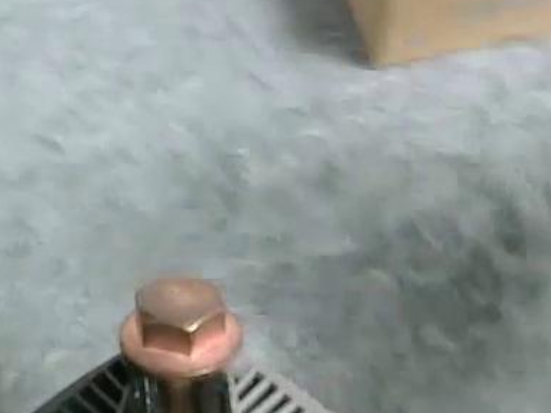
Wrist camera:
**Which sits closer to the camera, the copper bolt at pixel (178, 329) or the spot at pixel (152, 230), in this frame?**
the copper bolt at pixel (178, 329)

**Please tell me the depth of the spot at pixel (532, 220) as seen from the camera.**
271 mm

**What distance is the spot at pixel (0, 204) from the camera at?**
283 mm

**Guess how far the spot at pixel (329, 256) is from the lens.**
268 mm

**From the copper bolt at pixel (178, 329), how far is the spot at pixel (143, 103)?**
212 mm

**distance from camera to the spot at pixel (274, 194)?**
282 mm

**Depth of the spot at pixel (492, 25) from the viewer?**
300 mm

